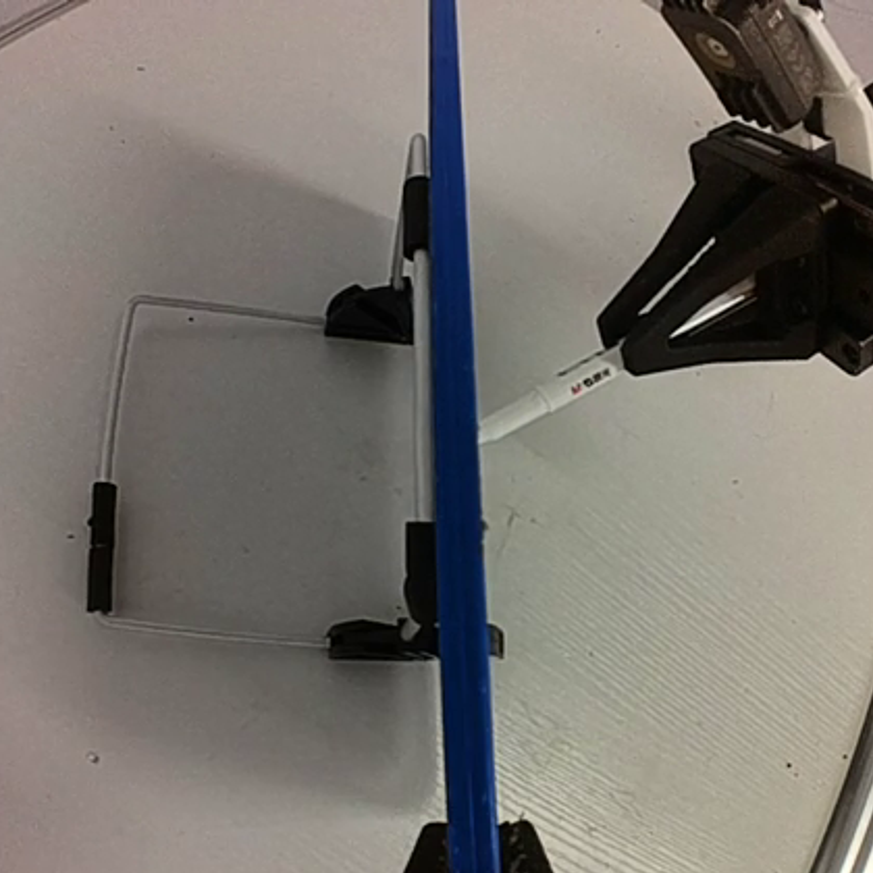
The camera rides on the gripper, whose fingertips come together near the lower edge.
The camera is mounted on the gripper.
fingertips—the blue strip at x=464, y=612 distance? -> 38 mm
